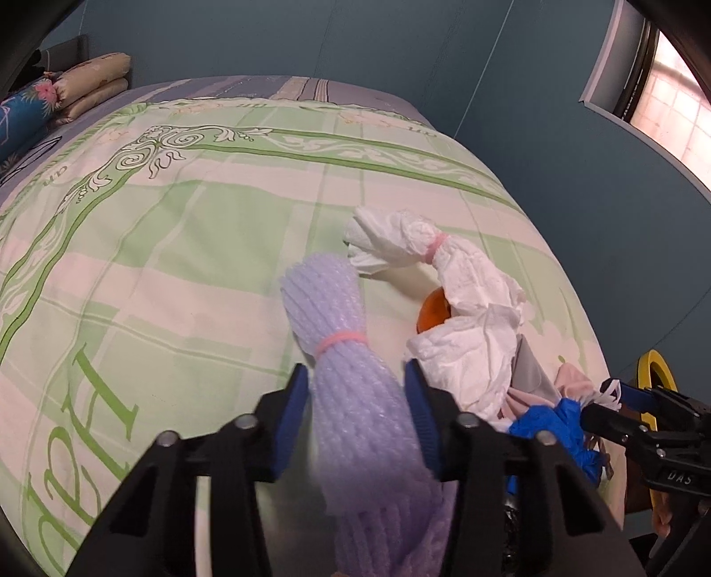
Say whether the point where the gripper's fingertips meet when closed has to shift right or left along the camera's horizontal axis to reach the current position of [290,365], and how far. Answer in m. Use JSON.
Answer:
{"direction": "left", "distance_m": 0.037}

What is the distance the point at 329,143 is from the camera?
340mm

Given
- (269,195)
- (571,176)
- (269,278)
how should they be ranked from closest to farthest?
(269,278)
(269,195)
(571,176)

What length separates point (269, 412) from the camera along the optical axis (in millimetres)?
84

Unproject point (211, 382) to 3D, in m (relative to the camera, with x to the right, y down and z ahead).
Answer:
(-0.078, 0.044, 0.129)

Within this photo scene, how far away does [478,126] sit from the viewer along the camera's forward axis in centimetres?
109.3

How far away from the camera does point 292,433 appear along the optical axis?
85mm

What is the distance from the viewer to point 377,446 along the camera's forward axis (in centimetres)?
9.1

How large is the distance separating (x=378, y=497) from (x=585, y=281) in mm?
789

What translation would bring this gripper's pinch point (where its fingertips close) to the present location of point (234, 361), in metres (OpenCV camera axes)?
(-0.068, -0.001, 0.010)

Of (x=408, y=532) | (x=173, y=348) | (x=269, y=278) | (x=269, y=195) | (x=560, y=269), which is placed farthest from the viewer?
(x=560, y=269)

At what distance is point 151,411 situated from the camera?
0.348 feet

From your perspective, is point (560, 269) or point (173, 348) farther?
point (560, 269)

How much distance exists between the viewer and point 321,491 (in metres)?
0.10

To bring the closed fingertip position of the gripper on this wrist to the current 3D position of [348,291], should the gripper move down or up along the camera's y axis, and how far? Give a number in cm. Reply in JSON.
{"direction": "up", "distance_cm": 4.0}

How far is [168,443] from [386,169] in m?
0.35

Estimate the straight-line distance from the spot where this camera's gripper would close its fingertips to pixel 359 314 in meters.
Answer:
0.03

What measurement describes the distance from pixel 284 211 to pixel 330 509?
22.6 cm

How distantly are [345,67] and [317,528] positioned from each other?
162.1 cm

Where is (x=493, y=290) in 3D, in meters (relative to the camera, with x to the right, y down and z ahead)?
(0.080, -0.007, 0.144)

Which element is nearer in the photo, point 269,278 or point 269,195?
point 269,278

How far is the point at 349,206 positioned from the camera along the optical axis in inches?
10.06

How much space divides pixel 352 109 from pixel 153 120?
16.51 inches

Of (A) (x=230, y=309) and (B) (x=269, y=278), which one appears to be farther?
(B) (x=269, y=278)

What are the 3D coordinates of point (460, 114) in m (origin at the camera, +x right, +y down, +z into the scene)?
(0.600, -1.075, 1.214)

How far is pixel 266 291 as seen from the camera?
0.580 feet

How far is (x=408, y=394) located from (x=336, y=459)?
0.04 meters
